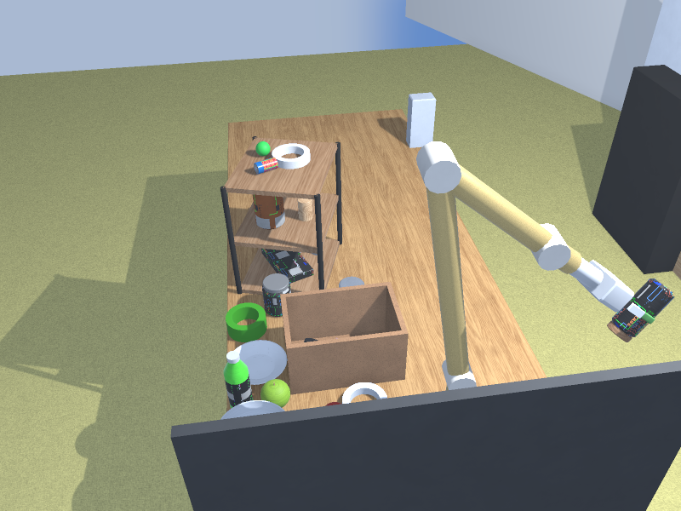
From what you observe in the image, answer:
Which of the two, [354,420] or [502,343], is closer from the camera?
[354,420]

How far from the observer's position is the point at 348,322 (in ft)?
5.54

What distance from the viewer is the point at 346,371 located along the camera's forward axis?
153.2 centimetres

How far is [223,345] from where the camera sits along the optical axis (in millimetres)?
2697

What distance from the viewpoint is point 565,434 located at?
100.0 centimetres

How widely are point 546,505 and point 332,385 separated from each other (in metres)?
0.60

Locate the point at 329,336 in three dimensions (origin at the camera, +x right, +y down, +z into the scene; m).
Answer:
(-0.030, 0.230, 1.710)

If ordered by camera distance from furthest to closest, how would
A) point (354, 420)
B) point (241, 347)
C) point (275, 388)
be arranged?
point (241, 347) > point (275, 388) > point (354, 420)

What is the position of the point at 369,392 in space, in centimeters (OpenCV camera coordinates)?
(7.5, 34.9, 154.2)

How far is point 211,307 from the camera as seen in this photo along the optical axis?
9.511ft

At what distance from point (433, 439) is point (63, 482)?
175.4 cm

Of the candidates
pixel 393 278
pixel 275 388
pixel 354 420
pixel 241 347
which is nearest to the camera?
pixel 354 420

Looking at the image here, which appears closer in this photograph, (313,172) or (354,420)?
(354,420)

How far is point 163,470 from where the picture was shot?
2.21 m

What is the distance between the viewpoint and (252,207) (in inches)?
74.55

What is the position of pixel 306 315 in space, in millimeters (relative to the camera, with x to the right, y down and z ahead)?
(-94, 164, 1648)

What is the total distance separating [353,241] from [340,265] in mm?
137

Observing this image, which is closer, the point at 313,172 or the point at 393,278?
the point at 313,172

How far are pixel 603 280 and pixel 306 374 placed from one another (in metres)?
0.73

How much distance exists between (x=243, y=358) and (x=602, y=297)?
924 mm

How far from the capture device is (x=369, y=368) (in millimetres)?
1538

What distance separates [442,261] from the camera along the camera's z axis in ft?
3.71

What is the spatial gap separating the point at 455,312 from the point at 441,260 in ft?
0.45
